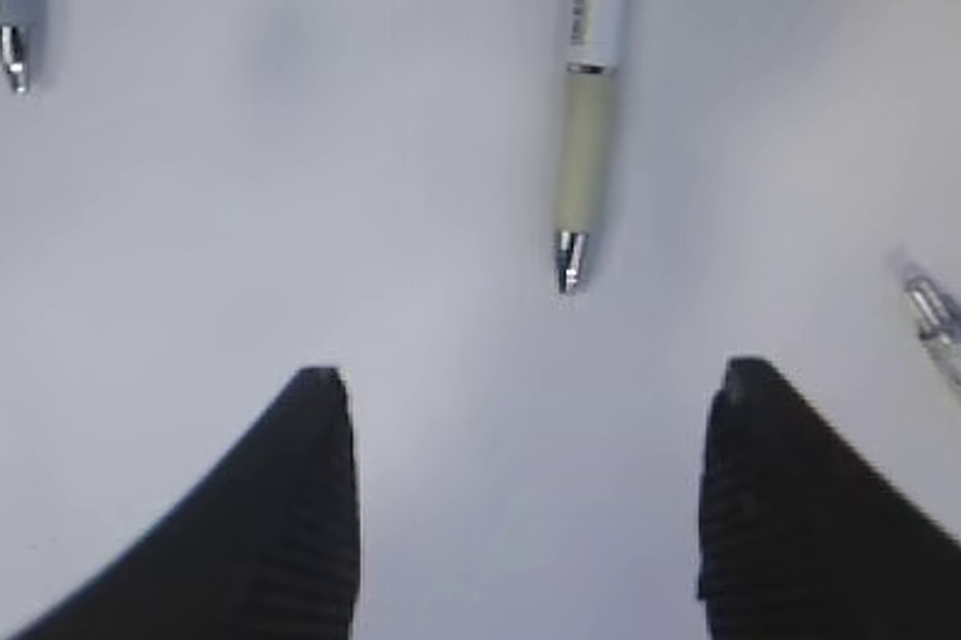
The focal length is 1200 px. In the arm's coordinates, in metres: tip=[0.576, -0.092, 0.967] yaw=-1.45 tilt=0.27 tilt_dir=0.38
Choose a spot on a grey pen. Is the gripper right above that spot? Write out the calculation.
Grey pen: pixel (959, 344)
Going straight down, the gripper lands at: (556, 133)
Error right in the picture ≈ 0.095 m
Error up in the picture ≈ -0.048 m
Picture right, in the arm's axes = (cos(yaw), sin(yaw)) = (cos(-1.45), sin(-1.45)) = (0.121, -0.993)
Picture up, in the arm's axes = (-sin(yaw), cos(yaw)) = (0.993, 0.121)
Move = error right · picture right + error up · picture up = 0.095 · (0.121, -0.993) + (-0.048) · (0.993, 0.121) = (-0.036, -0.100) m
Target = tip + move = (0.576, -0.092) + (-0.036, -0.100) = (0.540, -0.192) m
Distance to move = √((-0.036)² + (-0.100)²) = 0.106 m
Lined up (within 0.02 m)? 0.106 ≥ 0.02, so no
